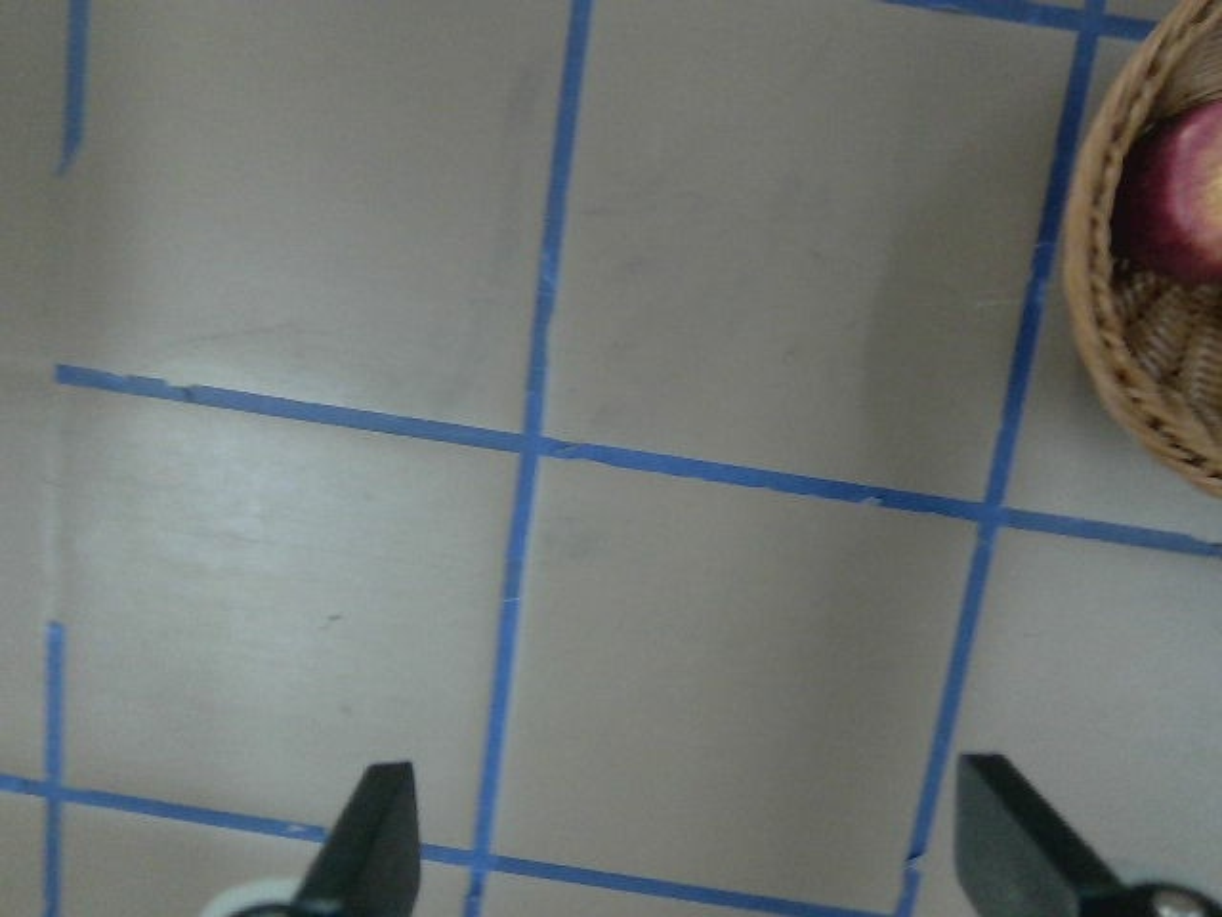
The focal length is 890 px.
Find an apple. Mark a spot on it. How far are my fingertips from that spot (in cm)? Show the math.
Where the fingertips would meet: at (681, 780), depth ≈ 16.0 cm
Apple: at (1169, 195), depth ≈ 38.6 cm
Forward = object depth - fingertip depth = 38.6 - 16.0 = 22.6 cm
Right of the fingertips ≈ 23.1 cm
Down from the fingertips ≈ -17.4 cm
Straight-line distance = √(forward² + right² + down²) = √(22.6² + 23.1² + (-17.4)²) = 36.7 cm
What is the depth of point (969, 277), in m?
0.45
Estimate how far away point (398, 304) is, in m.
0.46
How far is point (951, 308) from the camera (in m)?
0.45
